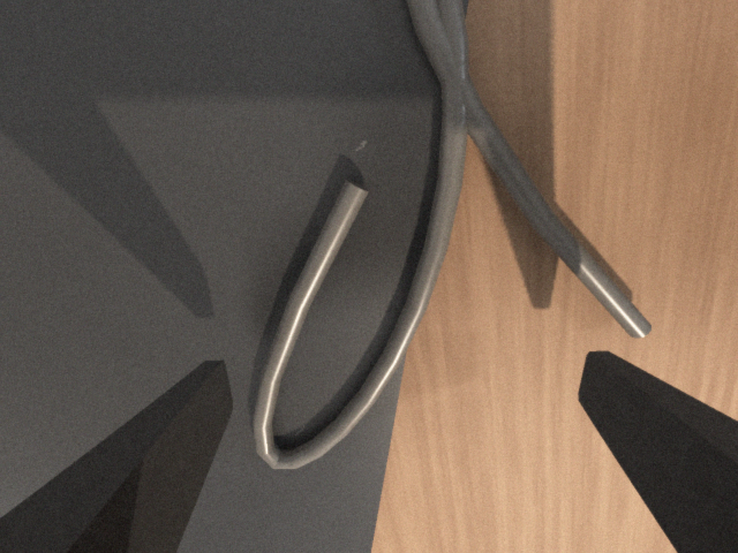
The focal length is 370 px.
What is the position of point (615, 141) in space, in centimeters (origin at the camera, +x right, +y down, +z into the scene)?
(5.6, -3.1, 8.4)

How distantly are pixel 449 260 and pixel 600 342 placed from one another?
50mm

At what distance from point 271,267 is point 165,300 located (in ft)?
0.101

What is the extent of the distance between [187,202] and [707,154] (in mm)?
121

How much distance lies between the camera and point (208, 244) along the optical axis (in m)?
0.093

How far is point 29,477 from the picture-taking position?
0.125 meters

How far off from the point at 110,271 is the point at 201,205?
0.032 meters

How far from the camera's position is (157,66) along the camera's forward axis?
0.078m

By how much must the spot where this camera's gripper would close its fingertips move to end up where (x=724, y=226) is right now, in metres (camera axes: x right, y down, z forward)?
(0.078, -0.037, 0.001)

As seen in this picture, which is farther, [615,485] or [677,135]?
[615,485]

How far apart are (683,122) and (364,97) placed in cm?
7.1

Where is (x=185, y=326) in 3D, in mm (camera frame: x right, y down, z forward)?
(-51, 14, 102)

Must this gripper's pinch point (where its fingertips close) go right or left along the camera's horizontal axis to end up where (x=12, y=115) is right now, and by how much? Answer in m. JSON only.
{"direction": "left", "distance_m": 0.088}

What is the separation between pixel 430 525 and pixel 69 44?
0.565ft

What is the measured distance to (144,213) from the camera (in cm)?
9.0

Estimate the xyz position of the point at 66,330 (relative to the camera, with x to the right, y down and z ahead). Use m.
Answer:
(-0.084, 0.015, 0.103)

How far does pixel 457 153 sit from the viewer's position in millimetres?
78

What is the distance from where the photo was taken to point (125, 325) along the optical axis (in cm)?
10.2

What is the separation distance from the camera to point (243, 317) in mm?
100

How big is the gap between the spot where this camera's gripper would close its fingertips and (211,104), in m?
0.076

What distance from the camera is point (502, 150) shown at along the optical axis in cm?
7.7

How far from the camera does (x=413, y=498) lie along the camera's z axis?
12.9 cm

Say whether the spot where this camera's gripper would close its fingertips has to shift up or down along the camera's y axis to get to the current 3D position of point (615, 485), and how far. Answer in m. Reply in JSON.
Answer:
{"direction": "down", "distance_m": 0.045}

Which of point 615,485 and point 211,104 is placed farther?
point 615,485
